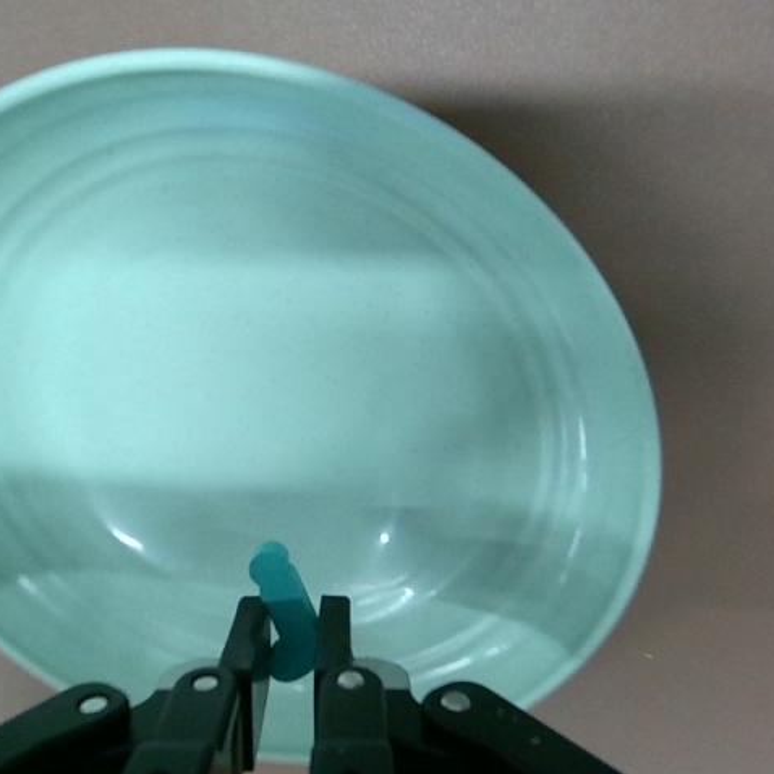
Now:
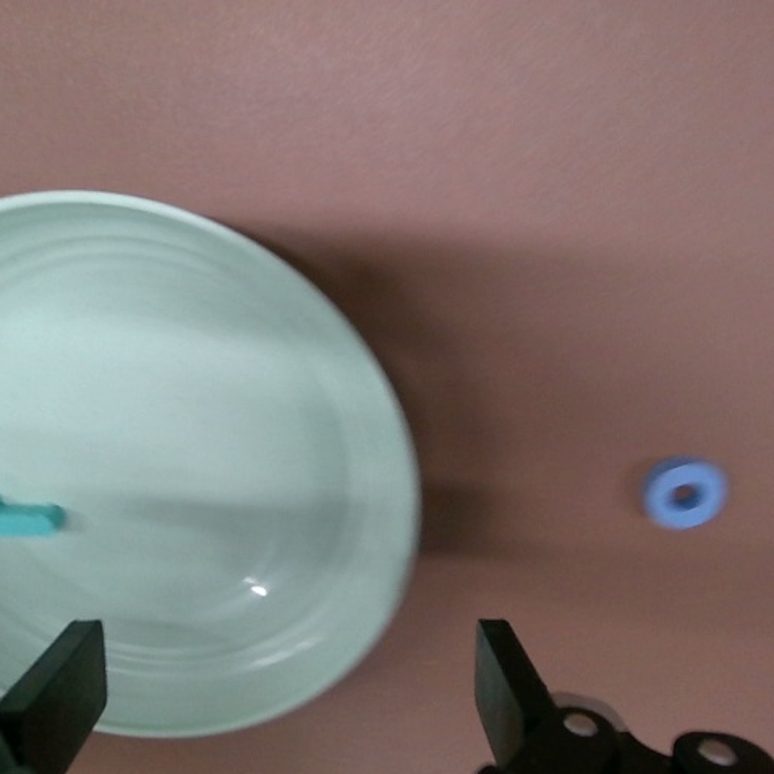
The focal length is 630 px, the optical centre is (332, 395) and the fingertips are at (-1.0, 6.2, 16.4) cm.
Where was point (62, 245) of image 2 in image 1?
[104, 154]
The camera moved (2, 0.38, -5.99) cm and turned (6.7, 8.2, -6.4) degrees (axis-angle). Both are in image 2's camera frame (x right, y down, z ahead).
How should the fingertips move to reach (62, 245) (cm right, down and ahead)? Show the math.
Same point in image 1: (104, 154)
Lens distortion: small
Without the rotation = (104, 154) rotated by (-6.7, -8.2, 6.4) degrees = (33, 194)
Parallax in y = 194 − 245 = -51 px
Pixels from centre = 194 − 395 = -201 px
Depth = (focal length × move down − pixels from centre × move ahead) ÷ parallax = (630 × 0.38 − (-201) × (-5.99)) ÷ (-51) = (239.4 − 1203.99) ÷ (-51) = -964.59 ÷ (-51) = 18.9 cm
Right of the camera = (x − centre x) × depth ÷ focal length = (62 − 332) × 18.9 ÷ 630 = -8.1 cm
Down from the camera = (y − centre y) × depth ÷ focal length = (245 − 395) × 18.9 ÷ 630 = -4.5 cm
From the fingertips = (right, down, depth) − fingertips = (-8.1, -4.5, 18.9) − (-1.0, 6.2, 16.4) = (-7.1, -10.7, 2.5) cm
If I closed now, would that point be between the fingertips? no
